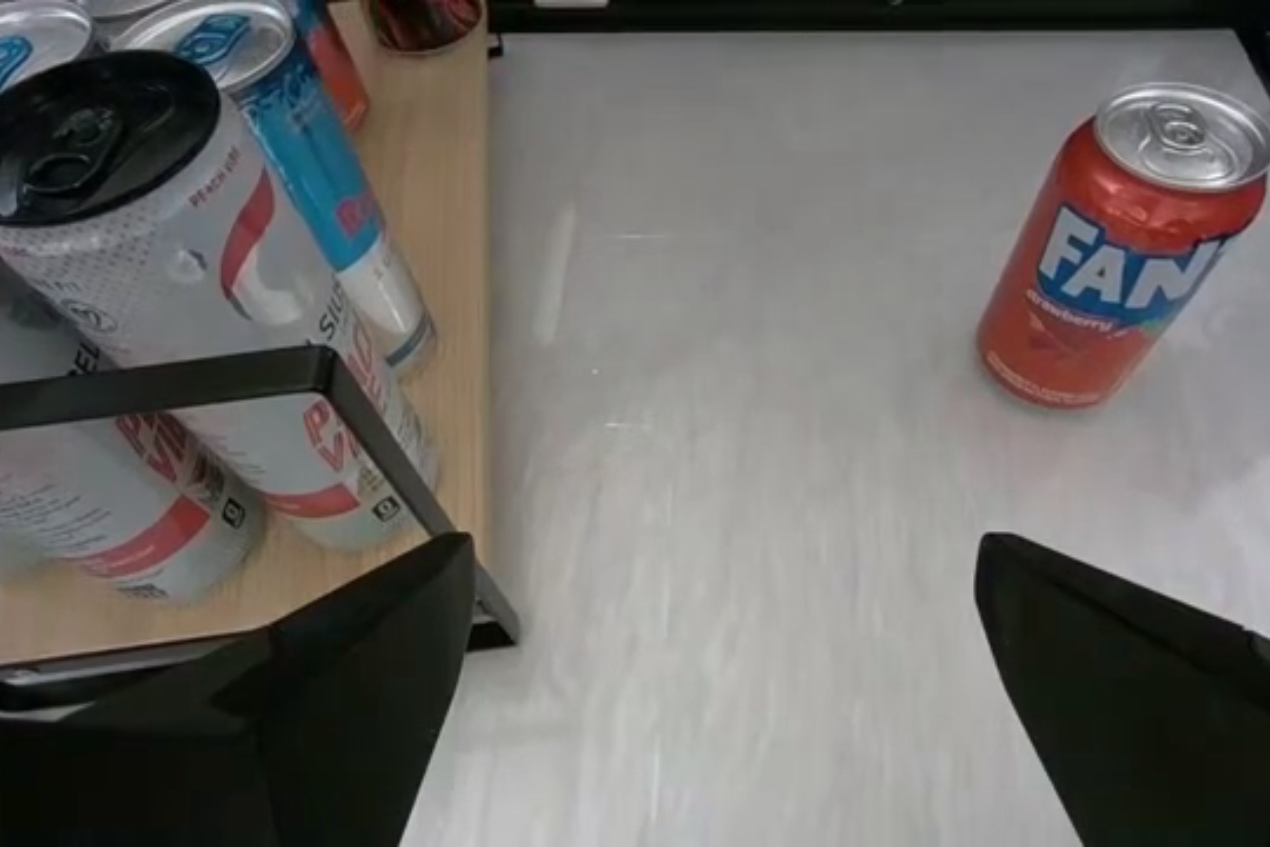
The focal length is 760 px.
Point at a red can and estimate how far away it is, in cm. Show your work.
Location: (1151, 196)
Opposite edges: (1045, 182), (1189, 296)
Apparent size = sqrt((1189 - 1045)**2 + (296 - 182)**2) = 184 px
Physical size ~ 6.3 cm
Distance from the camera = focal length * physical size / apparent size = 760 * 6.3 / 184 = 26.0 cm
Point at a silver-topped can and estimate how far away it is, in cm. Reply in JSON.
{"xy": [22, 36], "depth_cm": 21.8}
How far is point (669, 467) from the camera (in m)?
0.34
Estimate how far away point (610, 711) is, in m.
0.28
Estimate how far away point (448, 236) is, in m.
0.35
